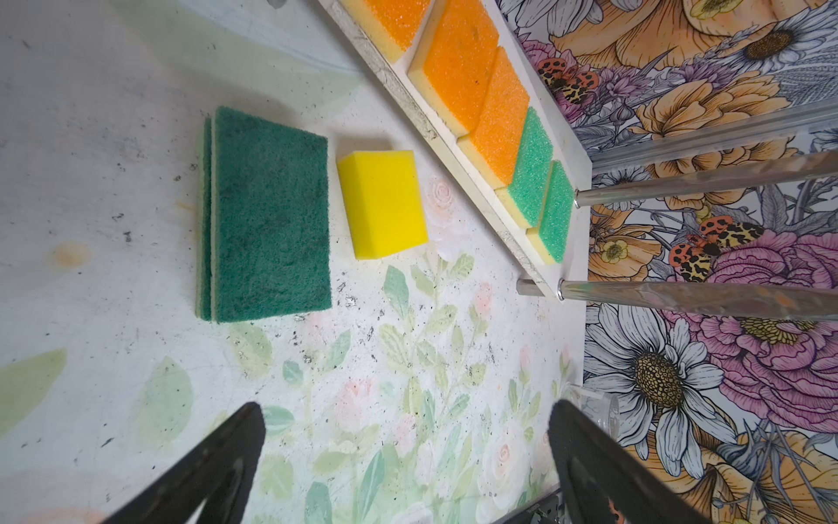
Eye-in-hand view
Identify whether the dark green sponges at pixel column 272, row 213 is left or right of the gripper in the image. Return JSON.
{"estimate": "left"}

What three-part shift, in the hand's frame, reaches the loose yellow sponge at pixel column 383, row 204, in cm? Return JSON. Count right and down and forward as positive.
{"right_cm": -1.9, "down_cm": -0.7, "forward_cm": 18.6}

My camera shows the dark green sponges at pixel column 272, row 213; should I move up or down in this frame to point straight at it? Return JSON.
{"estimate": "up"}

